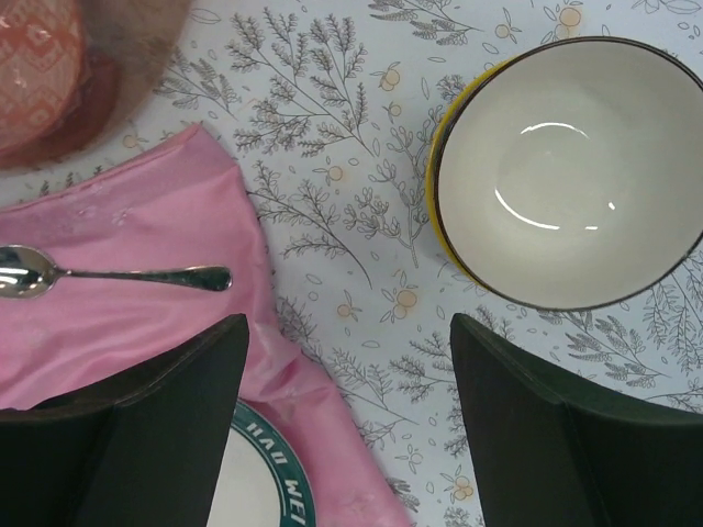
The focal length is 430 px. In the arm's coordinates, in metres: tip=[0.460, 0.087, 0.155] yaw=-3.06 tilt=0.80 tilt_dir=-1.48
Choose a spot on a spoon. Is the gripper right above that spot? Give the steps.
Spoon: pixel (30, 273)
Going straight down, the gripper lands at: (353, 283)
Error right in the image ≈ -0.208 m
Error up in the image ≈ 0.007 m
Image right, in the arm's axes = (cos(yaw), sin(yaw)) = (cos(-3.06), sin(-3.06)) = (-0.997, -0.082)
Image up, in the arm's axes = (-sin(yaw), cos(yaw)) = (0.082, -0.997)
Move = error right · image right + error up · image up = -0.208 · (-0.997, -0.082) + 0.007 · (0.082, -0.997) = (0.208, 0.010) m
Goal = tip + move = (0.460, 0.087) + (0.208, 0.010) = (0.668, 0.097) m
Length of the move = √(0.208² + 0.010²) = 0.208 m
Lined up (within 0.02 m)? 0.208 ≥ 0.02, so no
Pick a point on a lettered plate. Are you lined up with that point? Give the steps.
Lettered plate: pixel (261, 491)
Going straight down, the gripper lands at: (353, 283)
Error right in the image ≈ -0.063 m
Error up in the image ≈ -0.142 m
Image right, in the arm's axes = (cos(yaw), sin(yaw)) = (cos(-3.06), sin(-3.06)) = (-0.997, -0.082)
Image up, in the arm's axes = (-sin(yaw), cos(yaw)) = (0.082, -0.997)
Move = error right · image right + error up · image up = -0.063 · (-0.997, -0.082) + (-0.142) · (0.082, -0.997) = (0.051, 0.147) m
Goal = tip + move = (0.460, 0.087) + (0.051, 0.147) = (0.511, 0.234) m
Length of the move = √(0.051² + 0.147²) = 0.156 m
Lined up (within 0.02 m)? 0.156 ≥ 0.02, so no
